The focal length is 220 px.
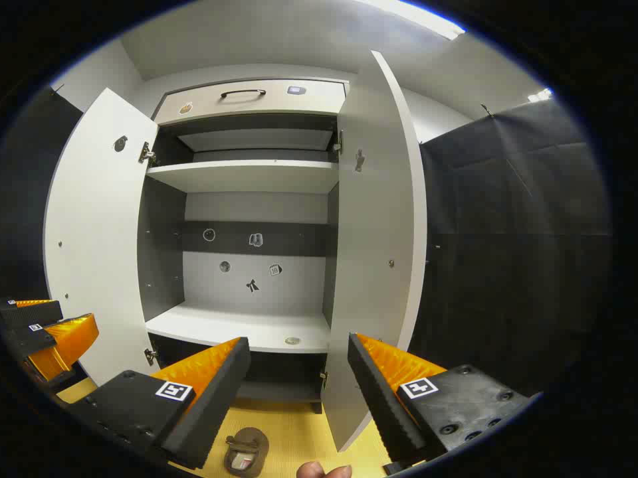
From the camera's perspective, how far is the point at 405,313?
17.1 cm

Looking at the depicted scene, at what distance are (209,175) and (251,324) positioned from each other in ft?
1.555

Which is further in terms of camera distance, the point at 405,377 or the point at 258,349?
the point at 258,349

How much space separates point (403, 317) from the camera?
17.2 cm

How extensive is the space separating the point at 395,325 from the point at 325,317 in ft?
1.604

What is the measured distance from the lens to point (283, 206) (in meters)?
0.702

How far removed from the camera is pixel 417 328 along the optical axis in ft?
3.557

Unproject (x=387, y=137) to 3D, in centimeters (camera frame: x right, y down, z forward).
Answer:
(8.2, -13.2, 21.1)

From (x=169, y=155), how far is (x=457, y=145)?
1.271m

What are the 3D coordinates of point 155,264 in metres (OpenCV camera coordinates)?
(-0.453, 0.079, 0.459)

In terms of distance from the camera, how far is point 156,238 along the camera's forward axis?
46.5cm

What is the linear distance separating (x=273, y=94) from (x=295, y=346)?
686 millimetres

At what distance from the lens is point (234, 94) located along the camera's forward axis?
1.242 feet

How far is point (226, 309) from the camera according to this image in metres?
0.625

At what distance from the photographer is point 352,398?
22.3cm

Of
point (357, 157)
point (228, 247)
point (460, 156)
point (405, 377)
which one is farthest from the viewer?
point (460, 156)

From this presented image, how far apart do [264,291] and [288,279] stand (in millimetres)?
96

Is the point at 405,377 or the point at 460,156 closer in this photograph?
the point at 405,377

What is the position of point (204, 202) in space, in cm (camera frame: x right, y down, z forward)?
(-40.2, -15.2, 66.5)

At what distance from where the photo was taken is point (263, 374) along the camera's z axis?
0.499 meters

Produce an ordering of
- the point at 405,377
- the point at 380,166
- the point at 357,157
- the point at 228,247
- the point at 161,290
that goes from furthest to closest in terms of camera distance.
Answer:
the point at 228,247 > the point at 161,290 > the point at 357,157 > the point at 380,166 > the point at 405,377

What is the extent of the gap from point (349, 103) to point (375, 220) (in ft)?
0.947

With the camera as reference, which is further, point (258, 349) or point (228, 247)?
point (228, 247)
